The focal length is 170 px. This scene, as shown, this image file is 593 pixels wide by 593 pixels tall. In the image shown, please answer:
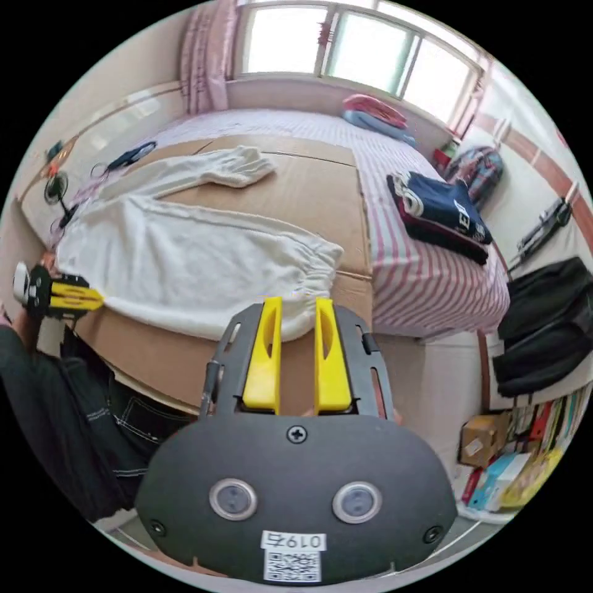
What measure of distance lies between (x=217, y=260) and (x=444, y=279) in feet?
1.847

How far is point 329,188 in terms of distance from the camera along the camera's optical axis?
17.35 inches

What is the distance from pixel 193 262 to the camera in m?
0.290

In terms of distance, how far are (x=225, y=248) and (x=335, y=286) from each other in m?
0.217

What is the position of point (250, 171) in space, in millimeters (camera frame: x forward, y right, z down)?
(402, -133, -365)

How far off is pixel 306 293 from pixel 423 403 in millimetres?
1161

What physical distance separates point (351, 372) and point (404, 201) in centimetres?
53.0

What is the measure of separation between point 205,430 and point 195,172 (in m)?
0.677

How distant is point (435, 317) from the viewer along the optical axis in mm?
487

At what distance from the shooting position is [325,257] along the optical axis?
29.1 centimetres

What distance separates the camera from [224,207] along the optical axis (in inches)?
14.54

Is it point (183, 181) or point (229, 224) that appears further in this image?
point (183, 181)

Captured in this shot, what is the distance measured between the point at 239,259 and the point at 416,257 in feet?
1.378

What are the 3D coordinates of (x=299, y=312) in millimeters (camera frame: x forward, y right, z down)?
(256, 3, 18)

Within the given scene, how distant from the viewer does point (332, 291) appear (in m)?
0.298

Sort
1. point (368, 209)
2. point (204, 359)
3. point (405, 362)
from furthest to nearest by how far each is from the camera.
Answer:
point (405, 362)
point (368, 209)
point (204, 359)

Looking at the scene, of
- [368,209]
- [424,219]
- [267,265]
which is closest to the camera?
[267,265]

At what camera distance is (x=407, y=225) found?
40.6 centimetres

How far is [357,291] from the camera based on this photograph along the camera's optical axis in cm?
30.5

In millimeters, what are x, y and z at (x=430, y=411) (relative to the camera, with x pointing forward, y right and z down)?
(780, 869, 721)

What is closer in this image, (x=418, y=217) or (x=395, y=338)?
(x=418, y=217)

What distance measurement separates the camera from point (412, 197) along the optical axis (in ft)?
1.136

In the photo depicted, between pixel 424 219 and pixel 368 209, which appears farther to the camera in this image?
pixel 368 209
